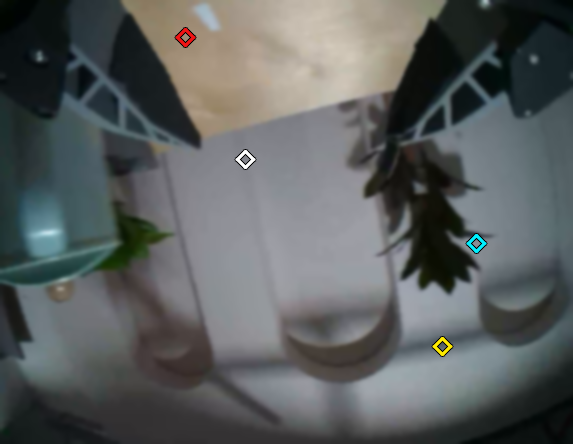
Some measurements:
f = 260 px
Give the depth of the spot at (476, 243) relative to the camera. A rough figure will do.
around 154 centimetres
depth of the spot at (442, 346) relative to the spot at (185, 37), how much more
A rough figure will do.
around 124 centimetres
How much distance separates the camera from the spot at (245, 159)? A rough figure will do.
around 167 centimetres
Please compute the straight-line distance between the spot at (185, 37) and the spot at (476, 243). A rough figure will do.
around 189 centimetres
